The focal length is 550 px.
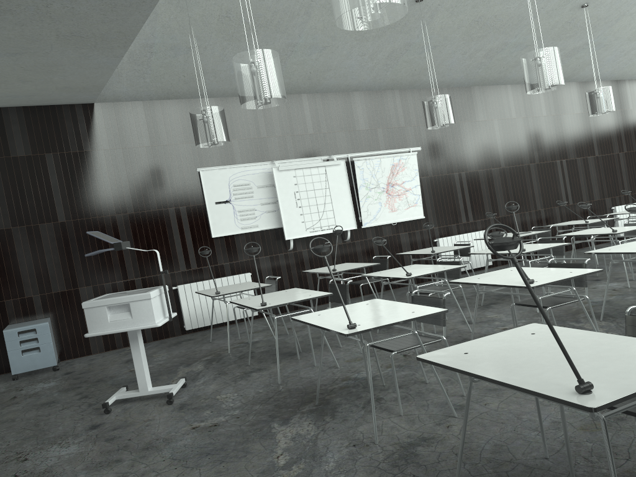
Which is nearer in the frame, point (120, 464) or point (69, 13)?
point (69, 13)

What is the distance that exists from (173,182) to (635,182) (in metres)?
9.41

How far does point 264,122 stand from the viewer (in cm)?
823

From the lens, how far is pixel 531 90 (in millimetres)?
5610

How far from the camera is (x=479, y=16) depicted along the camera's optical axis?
777 cm

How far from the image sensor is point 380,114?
9.05 meters

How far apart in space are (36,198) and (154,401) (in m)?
3.67

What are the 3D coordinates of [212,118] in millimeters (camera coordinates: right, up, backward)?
(-1083, 1222, -5631)

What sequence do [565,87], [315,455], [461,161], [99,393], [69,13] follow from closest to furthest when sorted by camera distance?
[69,13], [315,455], [99,393], [461,161], [565,87]

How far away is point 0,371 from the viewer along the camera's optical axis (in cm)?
672

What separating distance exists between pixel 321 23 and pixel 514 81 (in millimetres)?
4765

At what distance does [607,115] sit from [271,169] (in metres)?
7.40

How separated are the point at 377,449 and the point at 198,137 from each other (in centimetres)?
374

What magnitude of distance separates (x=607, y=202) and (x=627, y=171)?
0.92 m

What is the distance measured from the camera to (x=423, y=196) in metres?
9.29

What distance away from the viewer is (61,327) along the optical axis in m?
7.00

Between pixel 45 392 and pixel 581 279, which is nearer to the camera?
pixel 581 279

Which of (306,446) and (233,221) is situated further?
(233,221)

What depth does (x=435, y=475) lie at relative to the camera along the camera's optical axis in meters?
2.69

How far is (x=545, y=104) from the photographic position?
10553mm

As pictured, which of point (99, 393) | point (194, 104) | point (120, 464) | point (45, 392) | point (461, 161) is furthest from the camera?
point (461, 161)

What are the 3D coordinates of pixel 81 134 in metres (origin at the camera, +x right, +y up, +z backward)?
(-3.09, 1.36, -7.18)

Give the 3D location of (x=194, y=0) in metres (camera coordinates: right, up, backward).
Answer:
(-1.34, 2.59, -5.99)
